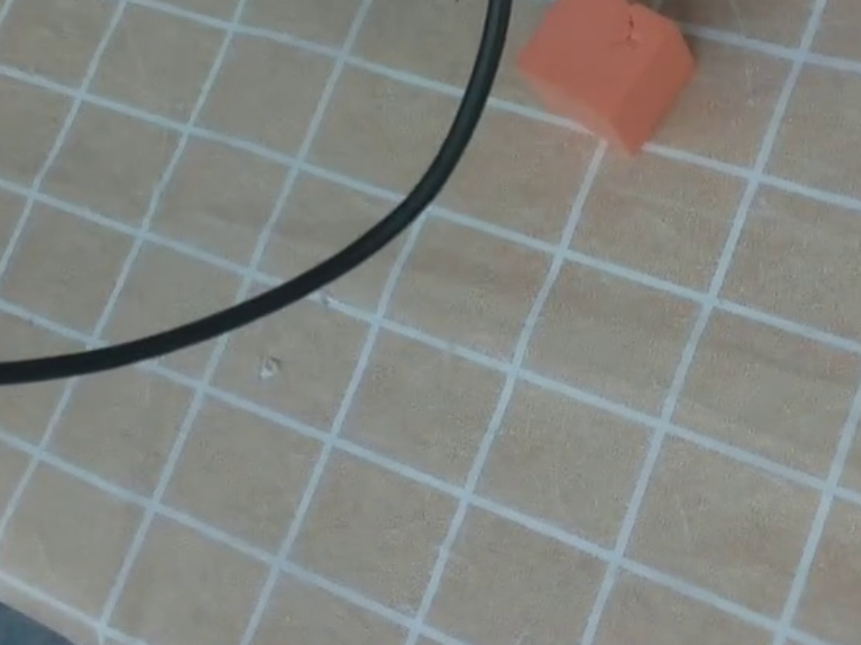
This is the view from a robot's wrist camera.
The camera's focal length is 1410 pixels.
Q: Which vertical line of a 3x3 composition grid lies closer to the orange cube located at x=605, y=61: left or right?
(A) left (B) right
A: B
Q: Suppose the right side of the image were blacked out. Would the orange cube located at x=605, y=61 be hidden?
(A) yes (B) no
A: A
